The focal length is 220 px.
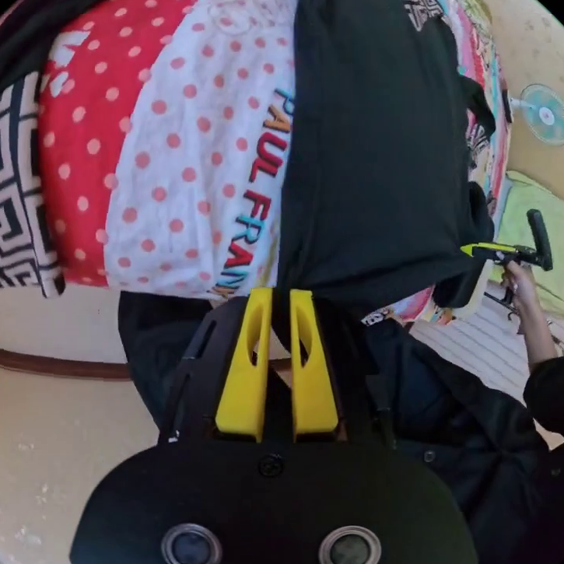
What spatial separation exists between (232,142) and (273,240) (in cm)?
8.0

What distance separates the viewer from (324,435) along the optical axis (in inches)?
2.28

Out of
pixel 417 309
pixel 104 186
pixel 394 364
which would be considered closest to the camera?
pixel 104 186

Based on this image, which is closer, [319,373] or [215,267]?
[319,373]

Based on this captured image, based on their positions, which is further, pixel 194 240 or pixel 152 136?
pixel 194 240

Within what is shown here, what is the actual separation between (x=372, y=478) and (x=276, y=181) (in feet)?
0.569

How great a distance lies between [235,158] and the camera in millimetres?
132

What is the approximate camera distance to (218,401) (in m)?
0.065

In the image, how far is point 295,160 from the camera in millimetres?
147

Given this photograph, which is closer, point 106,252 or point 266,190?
point 106,252

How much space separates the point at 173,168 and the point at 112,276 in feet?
0.281

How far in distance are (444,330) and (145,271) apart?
2730mm

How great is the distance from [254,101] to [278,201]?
0.076 meters

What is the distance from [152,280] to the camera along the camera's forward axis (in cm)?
14.7

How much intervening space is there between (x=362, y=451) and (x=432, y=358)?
1.260 feet

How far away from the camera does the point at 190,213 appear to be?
13.0cm

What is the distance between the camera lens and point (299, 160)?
147 millimetres

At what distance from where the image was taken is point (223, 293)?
7.32 inches

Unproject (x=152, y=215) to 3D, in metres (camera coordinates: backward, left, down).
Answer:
(-0.119, 0.079, -0.042)

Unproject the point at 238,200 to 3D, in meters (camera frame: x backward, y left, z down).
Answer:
(-0.145, 0.030, -0.057)

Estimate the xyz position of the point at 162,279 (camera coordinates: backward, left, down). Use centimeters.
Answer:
(-15.0, 8.9, -0.3)

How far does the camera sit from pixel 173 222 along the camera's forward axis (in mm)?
128

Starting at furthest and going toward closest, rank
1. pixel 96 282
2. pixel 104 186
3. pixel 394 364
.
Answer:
1. pixel 394 364
2. pixel 96 282
3. pixel 104 186
